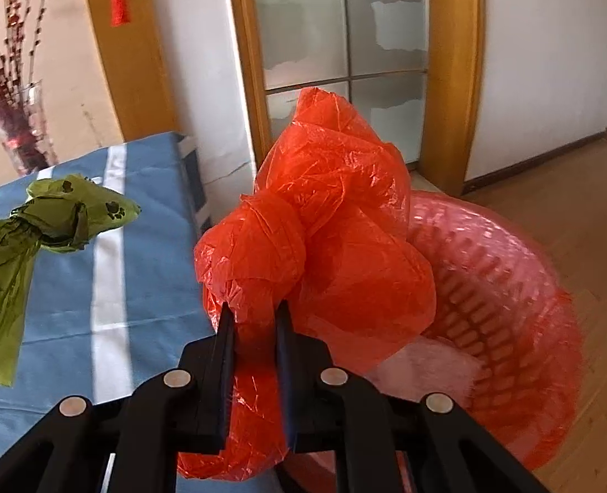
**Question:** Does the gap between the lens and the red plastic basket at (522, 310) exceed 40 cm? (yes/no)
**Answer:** No.

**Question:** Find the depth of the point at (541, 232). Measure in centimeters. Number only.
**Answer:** 139.2

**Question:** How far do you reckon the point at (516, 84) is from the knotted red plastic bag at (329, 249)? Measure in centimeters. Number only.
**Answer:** 179.8

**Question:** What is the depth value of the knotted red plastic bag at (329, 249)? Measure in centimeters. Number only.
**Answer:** 12.3

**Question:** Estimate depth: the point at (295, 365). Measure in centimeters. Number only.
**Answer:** 8.7

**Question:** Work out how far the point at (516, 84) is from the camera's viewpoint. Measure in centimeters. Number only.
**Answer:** 133.0

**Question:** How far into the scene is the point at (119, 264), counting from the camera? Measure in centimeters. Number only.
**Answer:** 27.0

